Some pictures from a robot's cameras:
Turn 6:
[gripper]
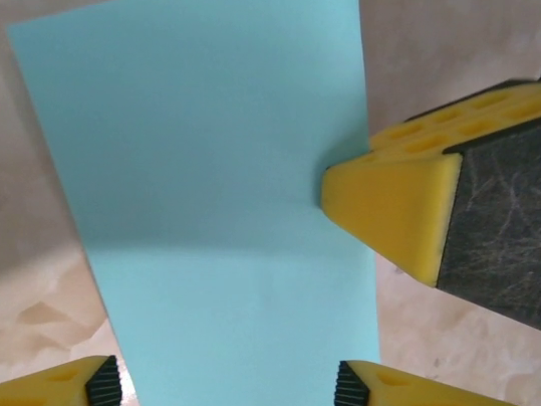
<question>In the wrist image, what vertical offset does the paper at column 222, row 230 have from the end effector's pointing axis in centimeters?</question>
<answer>up: 1.4 centimetres</answer>
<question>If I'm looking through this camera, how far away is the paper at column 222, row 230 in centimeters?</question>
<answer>13.3 centimetres</answer>
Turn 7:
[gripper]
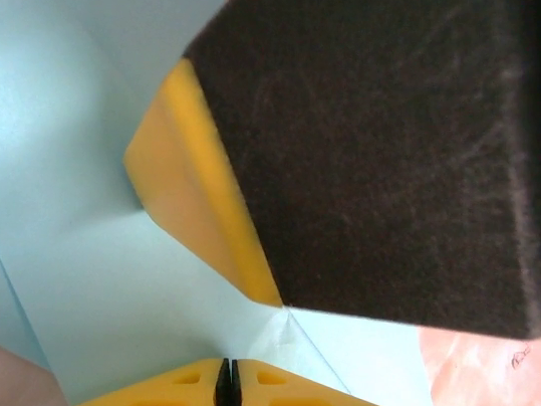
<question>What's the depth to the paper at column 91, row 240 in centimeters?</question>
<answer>8.3 centimetres</answer>
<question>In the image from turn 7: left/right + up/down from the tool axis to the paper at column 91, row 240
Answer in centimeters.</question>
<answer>left: 2.9 centimetres; up: 3.4 centimetres</answer>
